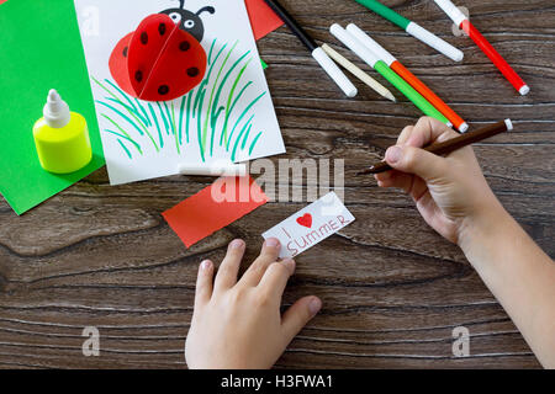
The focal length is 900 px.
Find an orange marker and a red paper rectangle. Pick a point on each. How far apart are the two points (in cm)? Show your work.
Orange marker: pixel (408, 78), depth ≈ 79.8 cm
Red paper rectangle: pixel (215, 208), depth ≈ 74.4 cm
Difference across the image ≈ 20.4 cm
Depth difference = 79.8 − 74.4 = 5.4 cm
Distance = √(difference across the image² + depth difference²) = √(20.4² + 5.4²) = 21.1 cm
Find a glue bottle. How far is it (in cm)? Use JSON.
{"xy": [62, 138], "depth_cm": 71.9}
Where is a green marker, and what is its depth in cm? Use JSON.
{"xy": [387, 73], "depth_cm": 79.9}
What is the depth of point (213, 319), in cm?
69.7
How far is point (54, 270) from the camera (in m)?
0.713
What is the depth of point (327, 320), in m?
0.711
